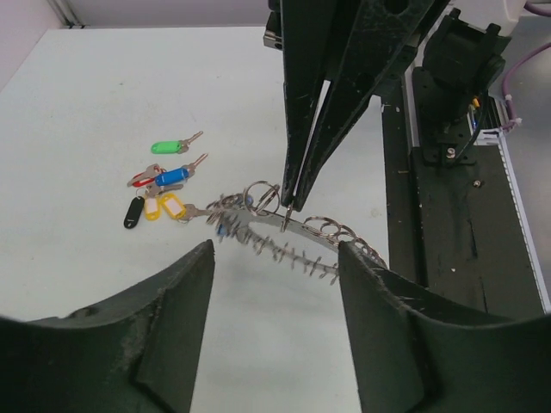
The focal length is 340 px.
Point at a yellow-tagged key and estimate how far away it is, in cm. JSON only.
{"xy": [173, 206], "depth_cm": 46.6}
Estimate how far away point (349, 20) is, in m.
0.124
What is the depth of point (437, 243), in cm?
41.2
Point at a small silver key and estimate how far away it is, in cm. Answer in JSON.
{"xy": [186, 142], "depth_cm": 52.6}
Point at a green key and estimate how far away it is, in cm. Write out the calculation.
Location: (167, 146)
Opposite edges: (150, 148), (181, 146)
Span in the image = sqrt((181 - 150)**2 + (148 - 146)**2) = 31 px
Real span ~ 4.9 cm
Distance = focal length * real span / span in the image = 340 * 4.9 / 31 = 53.7 cm
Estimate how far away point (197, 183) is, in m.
0.486
